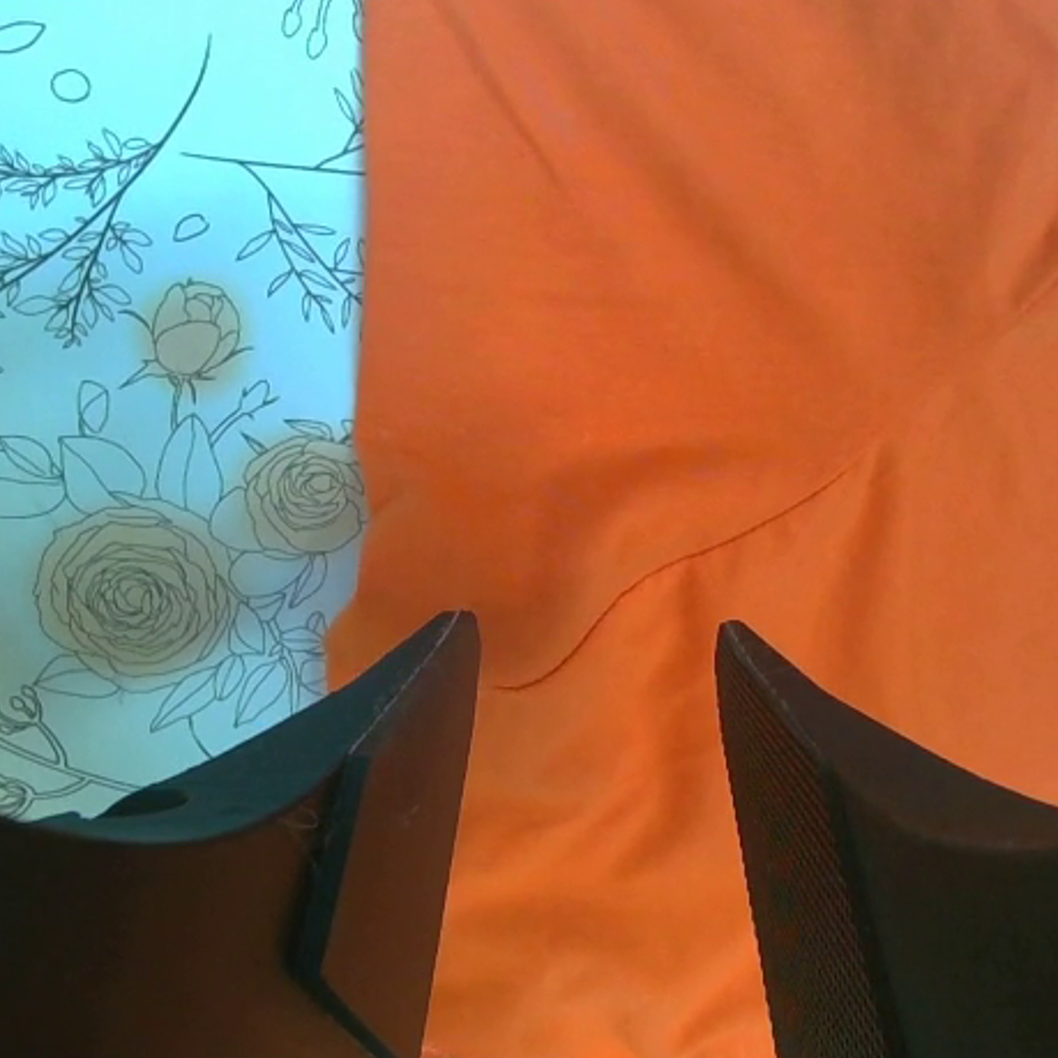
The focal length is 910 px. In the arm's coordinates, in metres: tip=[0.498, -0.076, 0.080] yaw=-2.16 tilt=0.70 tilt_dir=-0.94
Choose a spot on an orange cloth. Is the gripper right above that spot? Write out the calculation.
Orange cloth: pixel (766, 323)
Where the gripper would land: (519, 547)
Error right in the image: about 0.058 m
Error up in the image: about 0.050 m
Image right, in the arm's axes = (cos(yaw), sin(yaw)) = (cos(-2.16), sin(-2.16)) = (-0.556, -0.831)
Image up, in the arm's axes = (-sin(yaw), cos(yaw)) = (0.831, -0.556)
Move = error right * image right + error up * image up = 0.058 * (-0.556, -0.831) + 0.050 * (0.831, -0.556) = (0.009, -0.076) m
Goal = tip + move = (0.498, -0.076) + (0.009, -0.076) = (0.507, -0.152) m
Distance to move = sqrt(0.009^2 + (-0.076)^2) = 0.077 m
Lined up (within 0.02 m)? 0.077 >= 0.02, so no
